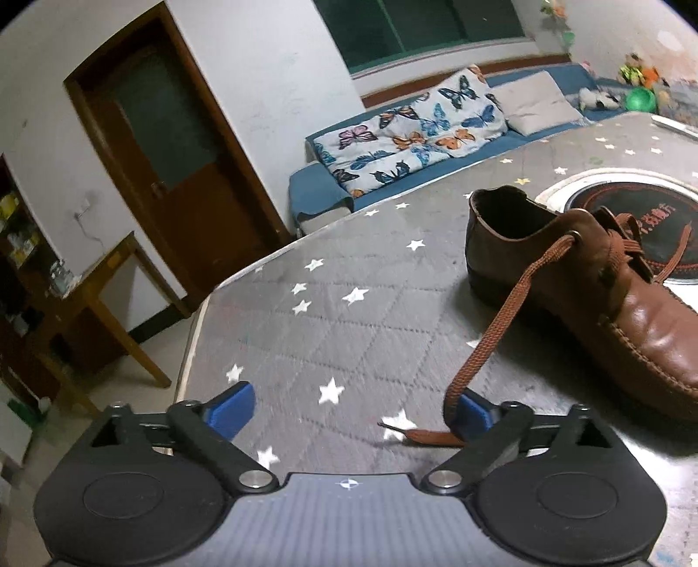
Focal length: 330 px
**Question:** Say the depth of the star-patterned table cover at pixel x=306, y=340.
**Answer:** Looking through the camera, the star-patterned table cover at pixel x=306, y=340 is about 0.32 m away.

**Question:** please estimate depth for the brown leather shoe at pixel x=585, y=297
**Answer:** The brown leather shoe at pixel x=585, y=297 is at a depth of 0.15 m.

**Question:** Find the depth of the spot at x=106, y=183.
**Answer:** The spot at x=106, y=183 appears at a camera distance of 1.63 m.

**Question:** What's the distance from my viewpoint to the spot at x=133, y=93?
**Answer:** The distance from the camera to the spot at x=133, y=93 comes out to 1.52 m.

